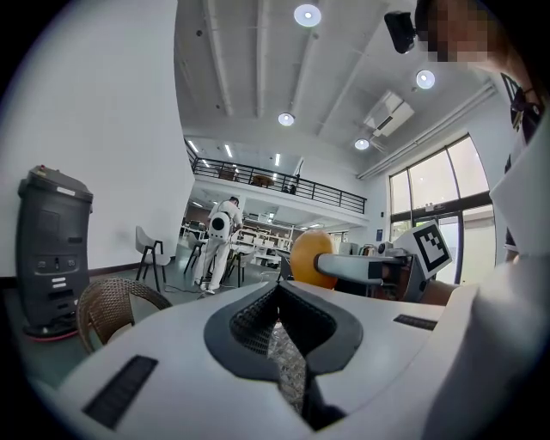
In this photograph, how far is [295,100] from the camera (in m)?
3.64

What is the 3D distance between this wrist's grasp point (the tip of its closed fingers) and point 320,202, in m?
4.89

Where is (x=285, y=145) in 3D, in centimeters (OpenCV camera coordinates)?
(42.9, -313.0, 509.5)

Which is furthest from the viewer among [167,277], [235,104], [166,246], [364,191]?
[364,191]

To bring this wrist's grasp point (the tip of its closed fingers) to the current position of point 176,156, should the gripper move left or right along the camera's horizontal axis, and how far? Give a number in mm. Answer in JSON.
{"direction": "left", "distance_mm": 1818}

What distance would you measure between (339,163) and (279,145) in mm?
2711

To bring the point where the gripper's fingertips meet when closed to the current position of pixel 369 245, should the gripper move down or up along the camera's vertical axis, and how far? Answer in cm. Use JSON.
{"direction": "down", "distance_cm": 92.5}

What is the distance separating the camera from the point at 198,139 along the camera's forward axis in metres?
5.75

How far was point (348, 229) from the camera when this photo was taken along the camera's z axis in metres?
5.92

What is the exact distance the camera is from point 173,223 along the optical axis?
231.8 cm

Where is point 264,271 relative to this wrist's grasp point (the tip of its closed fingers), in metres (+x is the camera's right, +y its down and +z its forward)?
(-0.351, 1.549, 3.631)

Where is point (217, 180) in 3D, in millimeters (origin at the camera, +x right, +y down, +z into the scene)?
(-2131, -1440, 4455)

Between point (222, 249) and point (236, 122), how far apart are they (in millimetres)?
5701

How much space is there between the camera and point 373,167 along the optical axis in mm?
4167

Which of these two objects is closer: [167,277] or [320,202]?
[167,277]

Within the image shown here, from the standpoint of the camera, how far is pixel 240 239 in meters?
4.42

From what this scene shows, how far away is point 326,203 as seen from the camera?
184.46 inches

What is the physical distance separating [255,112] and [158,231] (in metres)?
5.73

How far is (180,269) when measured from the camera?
7.109ft

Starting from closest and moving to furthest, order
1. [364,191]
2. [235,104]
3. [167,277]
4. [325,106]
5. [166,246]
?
[167,277]
[166,246]
[325,106]
[235,104]
[364,191]

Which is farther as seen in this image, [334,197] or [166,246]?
[334,197]

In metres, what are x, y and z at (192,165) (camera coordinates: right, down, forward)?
(-3.358, -2.180, 4.541)

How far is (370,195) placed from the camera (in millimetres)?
4753

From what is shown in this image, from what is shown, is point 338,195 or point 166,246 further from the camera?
point 338,195

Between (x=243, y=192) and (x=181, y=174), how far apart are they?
2422 mm

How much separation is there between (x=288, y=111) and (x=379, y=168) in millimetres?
4229

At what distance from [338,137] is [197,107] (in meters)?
6.33
